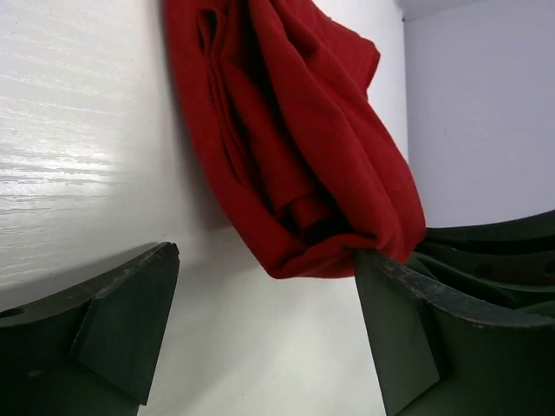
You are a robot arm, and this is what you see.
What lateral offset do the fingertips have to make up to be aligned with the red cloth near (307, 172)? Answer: 0.7 inches to the right
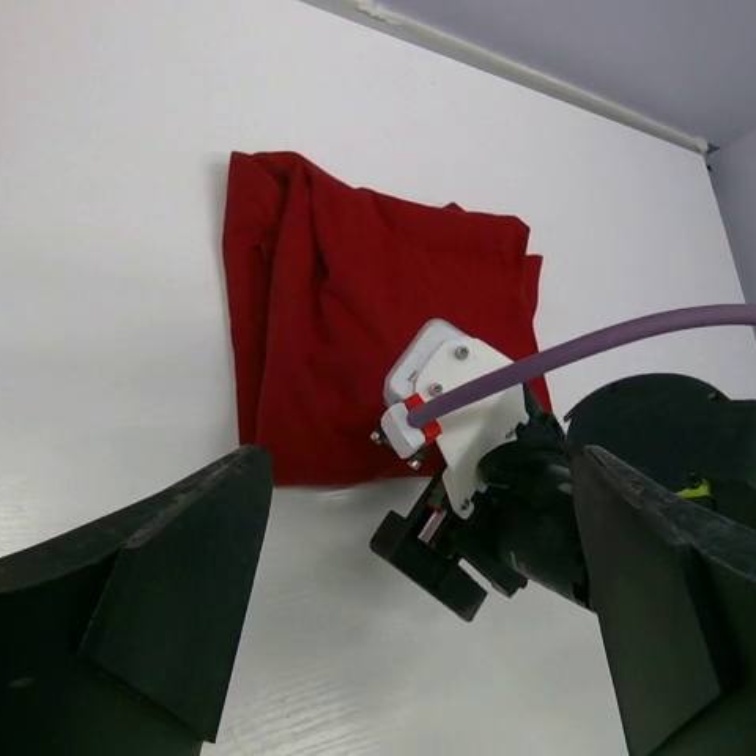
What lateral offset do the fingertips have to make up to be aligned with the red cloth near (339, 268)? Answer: 2.4 inches to the left
